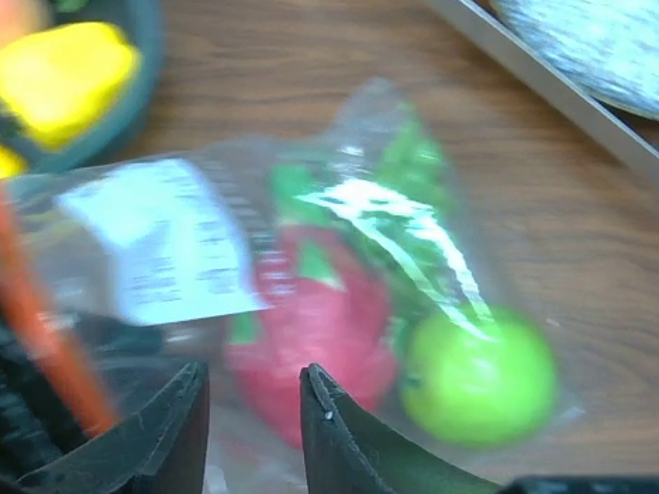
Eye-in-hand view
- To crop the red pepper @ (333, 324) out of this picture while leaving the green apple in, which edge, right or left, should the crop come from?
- Left
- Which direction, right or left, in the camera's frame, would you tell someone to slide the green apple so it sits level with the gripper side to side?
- Left
